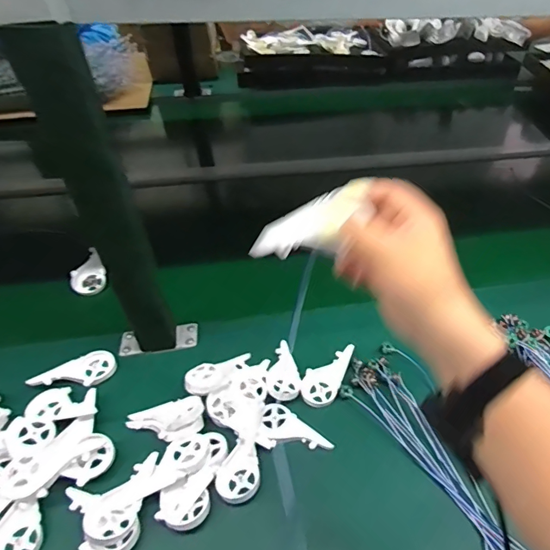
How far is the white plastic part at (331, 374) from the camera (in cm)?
55.6
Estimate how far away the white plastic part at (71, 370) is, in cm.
54.9
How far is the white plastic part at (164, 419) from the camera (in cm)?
49.6
